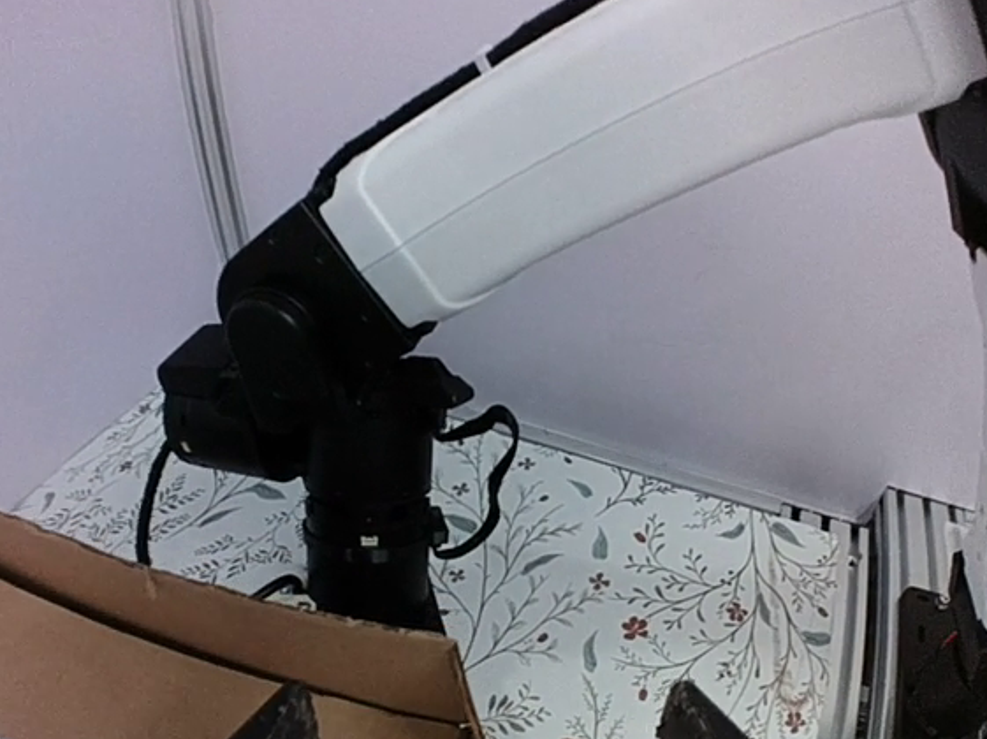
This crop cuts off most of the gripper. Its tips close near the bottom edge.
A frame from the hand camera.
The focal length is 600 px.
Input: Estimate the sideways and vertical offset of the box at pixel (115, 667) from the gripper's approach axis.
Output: Move the gripper 5.0 inches to the left and 2.4 inches down.
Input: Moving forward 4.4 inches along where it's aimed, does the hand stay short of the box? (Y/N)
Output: N
